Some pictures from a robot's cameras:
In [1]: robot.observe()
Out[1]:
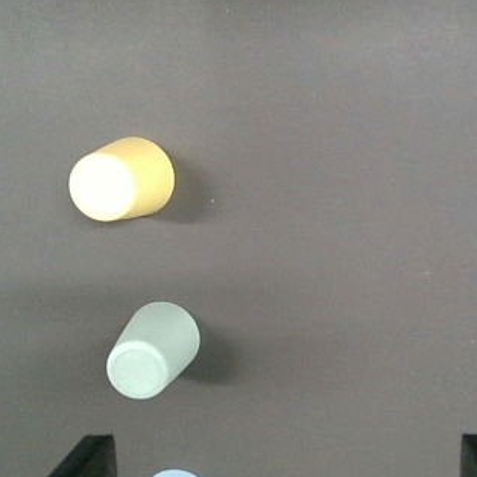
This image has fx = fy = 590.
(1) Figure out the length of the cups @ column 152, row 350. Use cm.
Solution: 10.2
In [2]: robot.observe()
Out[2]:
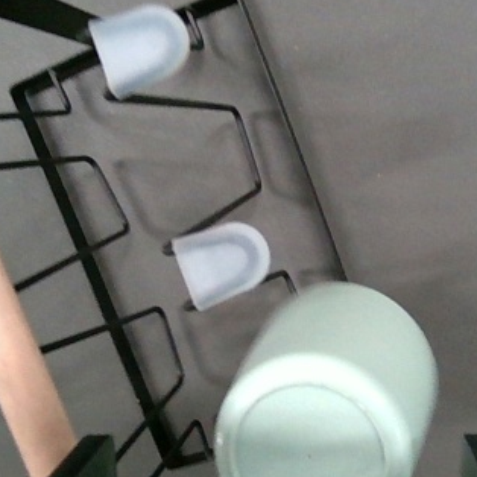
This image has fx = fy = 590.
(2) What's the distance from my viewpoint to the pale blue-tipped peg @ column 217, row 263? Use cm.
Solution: 16.0
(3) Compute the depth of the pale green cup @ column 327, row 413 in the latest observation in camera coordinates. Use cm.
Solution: 16.1
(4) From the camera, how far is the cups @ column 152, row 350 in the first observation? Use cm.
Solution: 52.0
